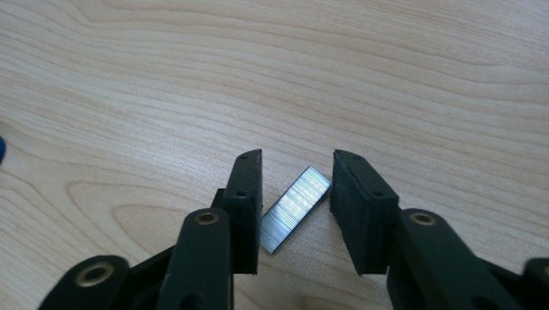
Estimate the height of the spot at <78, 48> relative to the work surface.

Its height is 0.0 inches.

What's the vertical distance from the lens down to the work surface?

The camera is at 4.5 inches.

